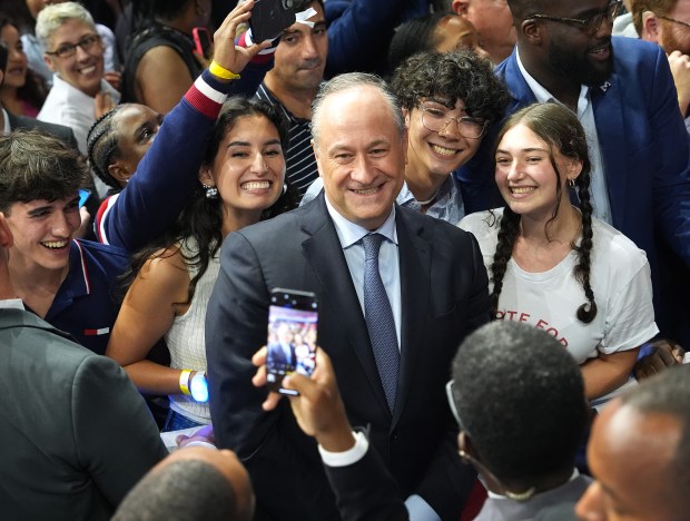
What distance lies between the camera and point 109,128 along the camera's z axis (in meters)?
4.12

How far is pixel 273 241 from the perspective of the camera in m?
2.78

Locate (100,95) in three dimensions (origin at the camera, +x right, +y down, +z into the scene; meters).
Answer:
(-1.28, -0.87, 5.51)

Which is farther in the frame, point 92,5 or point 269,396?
point 92,5

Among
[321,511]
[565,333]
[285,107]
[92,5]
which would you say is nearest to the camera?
[321,511]

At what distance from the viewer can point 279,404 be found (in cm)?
274

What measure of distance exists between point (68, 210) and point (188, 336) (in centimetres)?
56

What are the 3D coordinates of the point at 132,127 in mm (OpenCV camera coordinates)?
(-825, -518, 4086)

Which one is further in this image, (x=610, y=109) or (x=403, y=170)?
(x=610, y=109)

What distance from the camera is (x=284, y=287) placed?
8.88 ft

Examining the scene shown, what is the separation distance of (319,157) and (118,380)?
85cm

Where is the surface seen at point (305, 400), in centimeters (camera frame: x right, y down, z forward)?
(-8, 29, 215)

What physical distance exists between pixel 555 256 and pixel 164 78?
236 centimetres

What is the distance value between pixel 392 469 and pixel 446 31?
2259mm

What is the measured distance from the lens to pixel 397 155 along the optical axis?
294 cm

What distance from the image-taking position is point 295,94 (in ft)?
14.8

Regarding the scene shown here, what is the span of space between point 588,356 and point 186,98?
153 cm

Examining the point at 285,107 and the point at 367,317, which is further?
the point at 285,107

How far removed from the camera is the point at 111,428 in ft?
8.16

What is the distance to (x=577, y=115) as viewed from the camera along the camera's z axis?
151 inches

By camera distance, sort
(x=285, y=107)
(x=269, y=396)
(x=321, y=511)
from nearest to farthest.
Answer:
(x=269, y=396)
(x=321, y=511)
(x=285, y=107)

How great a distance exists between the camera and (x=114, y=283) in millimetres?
3492

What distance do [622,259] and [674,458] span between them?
5.54 ft
